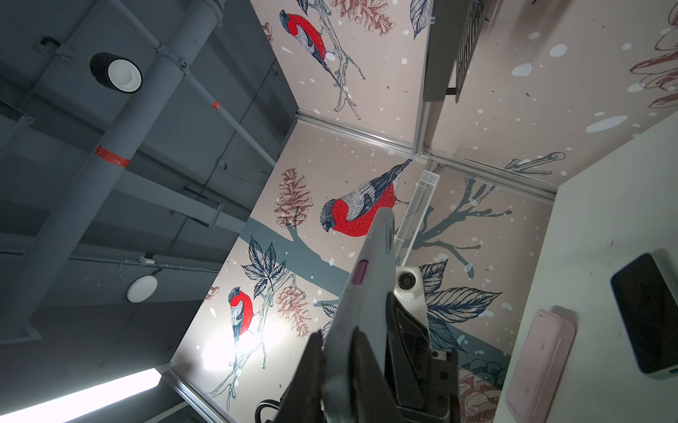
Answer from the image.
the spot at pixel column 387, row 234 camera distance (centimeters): 18
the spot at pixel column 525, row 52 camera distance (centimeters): 45
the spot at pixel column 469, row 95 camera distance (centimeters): 59
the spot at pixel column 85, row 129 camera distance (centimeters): 194
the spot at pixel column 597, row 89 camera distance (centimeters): 45
